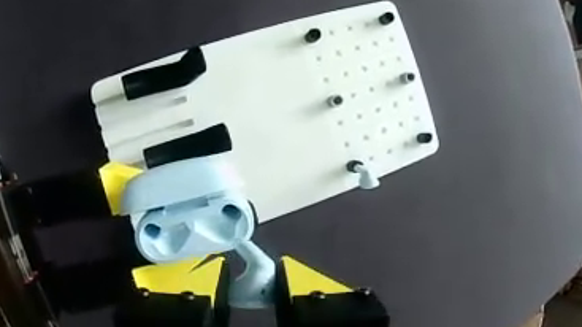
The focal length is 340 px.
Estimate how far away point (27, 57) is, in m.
0.26
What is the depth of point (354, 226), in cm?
30.2
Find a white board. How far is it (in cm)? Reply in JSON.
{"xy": [270, 81], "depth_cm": 28.3}
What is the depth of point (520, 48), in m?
0.34
